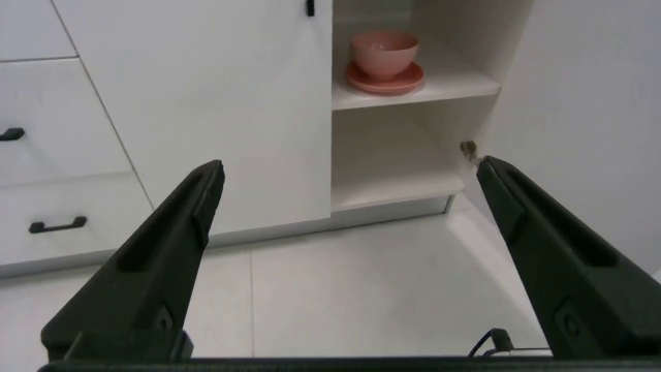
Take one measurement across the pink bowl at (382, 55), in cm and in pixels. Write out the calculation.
Real span ≈ 12.6 cm
Edges: (352, 55), (414, 55)
Span in pixels = 414 − 352 = 62 px
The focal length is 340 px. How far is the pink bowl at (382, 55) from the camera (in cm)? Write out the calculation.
Distance from the camera = focal length × real span / span in pixels = 340 × 12.6 / 62 = 69.1 cm
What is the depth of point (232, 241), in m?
0.89
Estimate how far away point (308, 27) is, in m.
0.55
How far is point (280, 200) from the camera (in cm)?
77.9
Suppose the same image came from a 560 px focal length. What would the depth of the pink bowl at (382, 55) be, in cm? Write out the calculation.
Distance from the camera = focal length × real span / span in pixels = 560 × 12.6 / 62 = 113.8 cm
